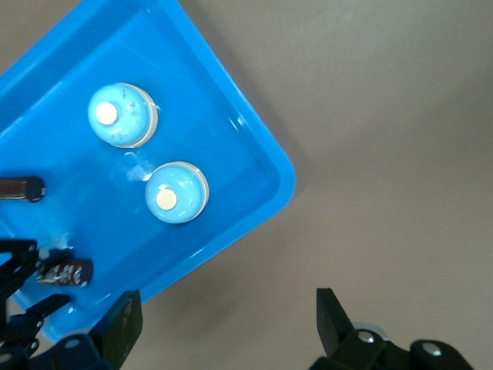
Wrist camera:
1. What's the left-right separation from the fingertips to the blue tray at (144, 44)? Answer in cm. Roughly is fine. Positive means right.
-9
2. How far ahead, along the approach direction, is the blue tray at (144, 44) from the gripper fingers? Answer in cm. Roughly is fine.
16
